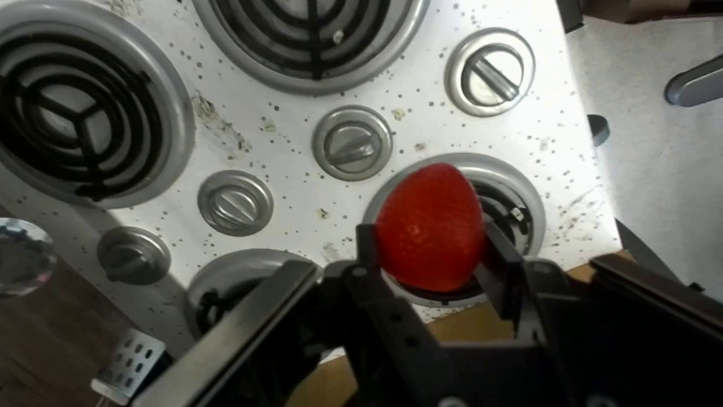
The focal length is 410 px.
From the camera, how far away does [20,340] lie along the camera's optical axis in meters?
0.322

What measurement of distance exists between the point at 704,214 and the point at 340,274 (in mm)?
1331

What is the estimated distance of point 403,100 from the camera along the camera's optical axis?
27.1 cm

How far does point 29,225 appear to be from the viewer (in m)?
0.305

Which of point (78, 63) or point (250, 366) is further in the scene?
point (78, 63)

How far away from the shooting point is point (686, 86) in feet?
2.942

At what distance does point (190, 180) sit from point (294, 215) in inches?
3.05

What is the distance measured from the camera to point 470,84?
0.854ft

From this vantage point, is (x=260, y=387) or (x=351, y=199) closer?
(x=260, y=387)

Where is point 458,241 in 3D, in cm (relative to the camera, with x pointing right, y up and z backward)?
(3.4, -1.3, -14.5)

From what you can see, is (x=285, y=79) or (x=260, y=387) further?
(x=285, y=79)

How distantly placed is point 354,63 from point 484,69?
8.0 centimetres

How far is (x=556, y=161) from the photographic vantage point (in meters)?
0.288

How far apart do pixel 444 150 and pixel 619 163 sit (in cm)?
93.4

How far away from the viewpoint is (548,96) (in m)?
0.269

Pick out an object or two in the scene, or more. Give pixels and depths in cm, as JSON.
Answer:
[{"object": "stove plate", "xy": [536, 217], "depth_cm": 28.9}]

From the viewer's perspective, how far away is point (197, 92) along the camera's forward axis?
0.267 m

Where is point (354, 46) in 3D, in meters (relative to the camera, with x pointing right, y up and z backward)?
(-0.004, 0.094, -0.248)
